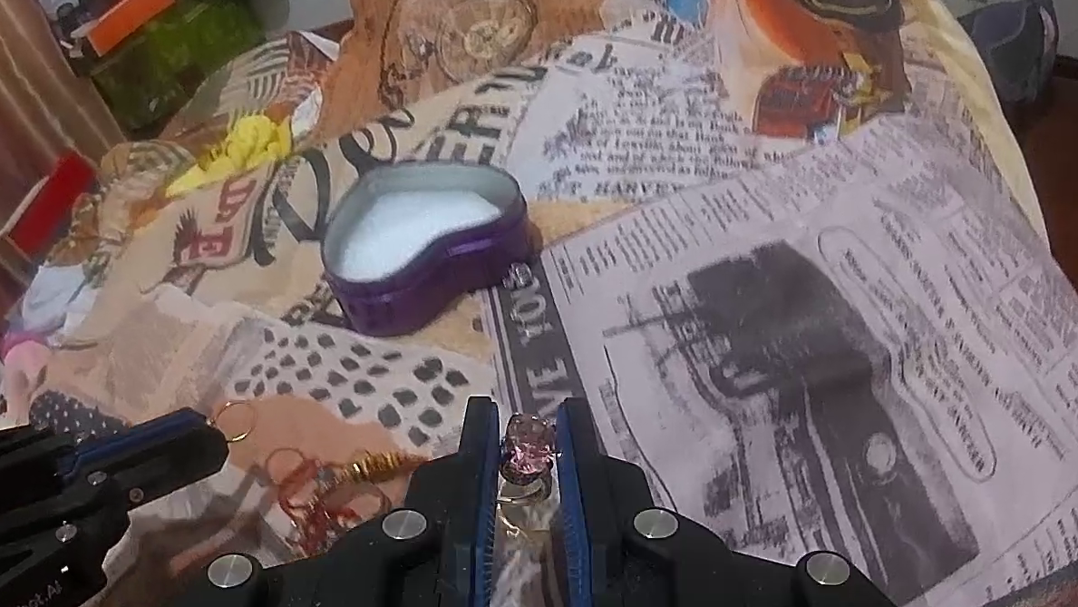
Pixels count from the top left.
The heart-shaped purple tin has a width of 4.0 in.
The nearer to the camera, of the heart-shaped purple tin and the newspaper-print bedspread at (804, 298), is the newspaper-print bedspread.
